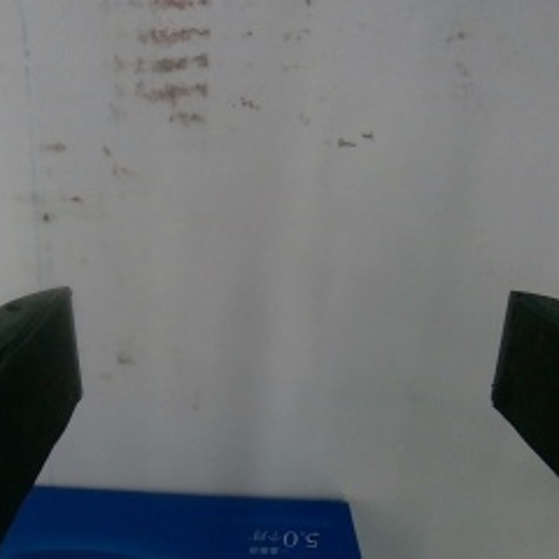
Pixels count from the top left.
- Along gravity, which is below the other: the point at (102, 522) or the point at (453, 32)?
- the point at (453, 32)
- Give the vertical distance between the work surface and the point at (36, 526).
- 2.6 cm
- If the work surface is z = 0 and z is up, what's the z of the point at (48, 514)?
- 1.9 cm
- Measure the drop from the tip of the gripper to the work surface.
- 12.0 cm
